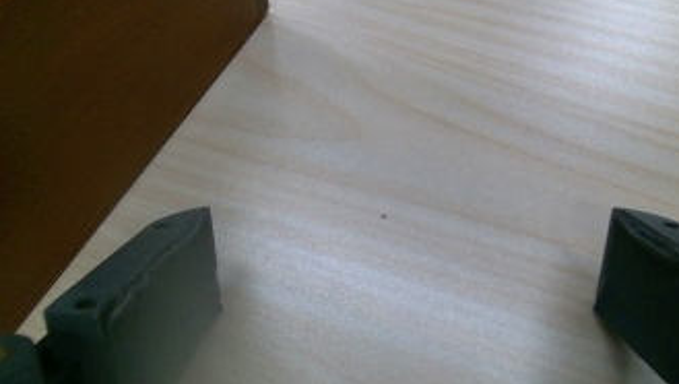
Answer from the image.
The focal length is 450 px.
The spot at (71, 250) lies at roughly 138 millimeters from the camera.
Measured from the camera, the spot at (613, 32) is 173 millimeters away.
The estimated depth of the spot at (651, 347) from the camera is 78 millimeters.
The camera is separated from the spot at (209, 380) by 117 millimeters.
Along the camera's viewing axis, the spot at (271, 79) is 173 millimeters out.
